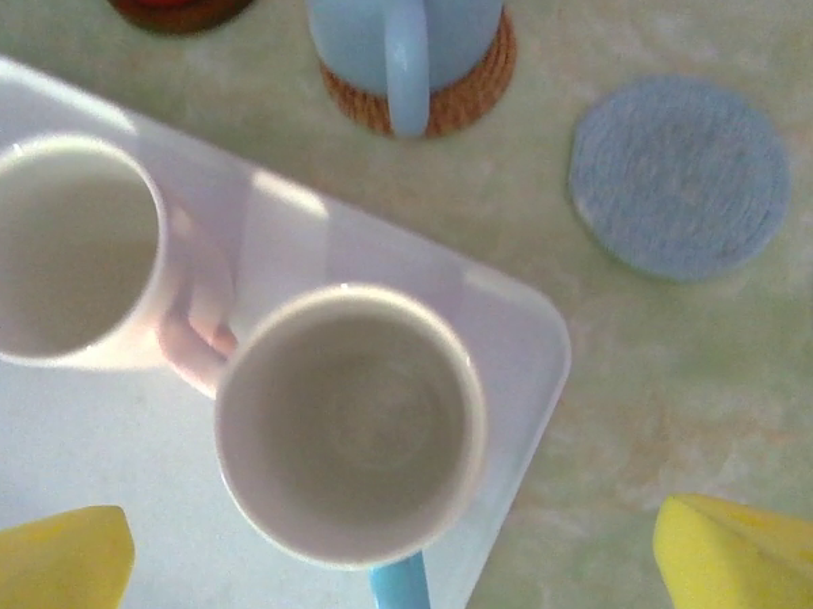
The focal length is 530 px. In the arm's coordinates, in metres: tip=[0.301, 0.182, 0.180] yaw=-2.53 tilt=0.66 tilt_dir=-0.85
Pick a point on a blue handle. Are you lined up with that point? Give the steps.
Blue handle: pixel (398, 582)
Spot straight below the gripper: (413, 483)
Offset right in the image: about -0.005 m
Offset up in the image: about -0.027 m
Image right, in the arm's axes = (cos(yaw), sin(yaw)) = (cos(-2.53), sin(-2.53)) = (-0.819, -0.574)
Image up, in the arm's axes = (-sin(yaw), cos(yaw)) = (0.574, -0.819)
Move = offset right * image right + offset up * image up = -0.005 * (-0.819, -0.574) + (-0.027) * (0.574, -0.819) = (-0.011, 0.025) m
New position = tip + move = (0.301, 0.182) + (-0.011, 0.025) = (0.290, 0.207) m
Length of the move = sqrt((-0.011)^2 + 0.025^2) = 0.027 m
Lined up (within 0.02 m)? 0.027 >= 0.02, so no
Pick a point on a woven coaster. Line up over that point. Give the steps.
Woven coaster: pixel (462, 103)
Spot straight below the gripper: (413, 483)
Offset right in the image: about 0.030 m
Offset up in the image: about 0.187 m
Image right, in the arm's axes = (cos(yaw), sin(yaw)) = (cos(-2.53), sin(-2.53)) = (-0.819, -0.574)
Image up, in the arm's axes = (-sin(yaw), cos(yaw)) = (0.574, -0.819)
Move = offset right * image right + offset up * image up = 0.030 * (-0.819, -0.574) + 0.187 * (0.574, -0.819) = (0.083, -0.170) m
New position = tip + move = (0.301, 0.182) + (0.083, -0.170) = (0.384, 0.012) m
Length of the move = sqrt(0.083^2 + (-0.170)^2) = 0.189 m
Lined up already (within 0.02 m)? 0.189 >= 0.02, so no
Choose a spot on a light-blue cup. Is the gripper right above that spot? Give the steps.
Light-blue cup: pixel (398, 45)
Spot straight below the gripper: (413, 483)
Offset right in the image: about 0.001 m
Offset up in the image: about 0.163 m
Image right, in the arm's axes = (cos(yaw), sin(yaw)) = (cos(-2.53), sin(-2.53)) = (-0.819, -0.574)
Image up, in the arm's axes = (-sin(yaw), cos(yaw)) = (0.574, -0.819)
Move = offset right * image right + offset up * image up = 0.001 * (-0.819, -0.574) + 0.163 * (0.574, -0.819) = (0.093, -0.134) m
New position = tip + move = (0.301, 0.182) + (0.093, -0.134) = (0.394, 0.048) m
Length of the move = sqrt(0.093^2 + (-0.134)^2) = 0.163 m
Lined up (within 0.02 m)? 0.163 >= 0.02, so no
